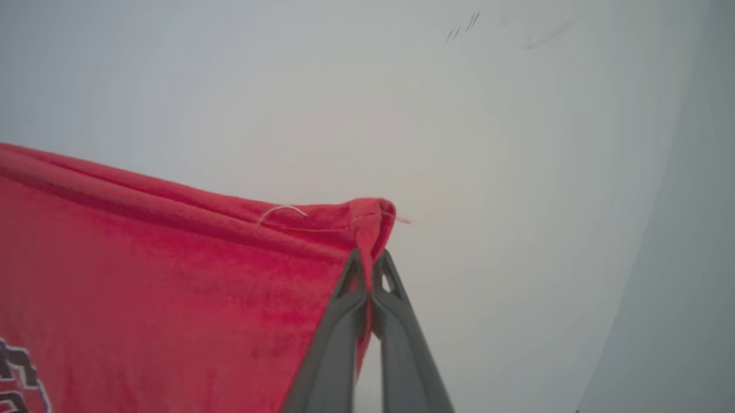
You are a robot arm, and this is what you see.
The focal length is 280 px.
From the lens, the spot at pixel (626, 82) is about 12 inches away.
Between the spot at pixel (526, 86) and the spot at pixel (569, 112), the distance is 2 inches.
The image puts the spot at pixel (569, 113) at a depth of 13 inches.
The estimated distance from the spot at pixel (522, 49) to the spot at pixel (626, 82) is 5 inches.
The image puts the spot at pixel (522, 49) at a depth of 13 inches.
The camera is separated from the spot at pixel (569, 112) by 13 inches.
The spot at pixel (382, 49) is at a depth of 13 inches.
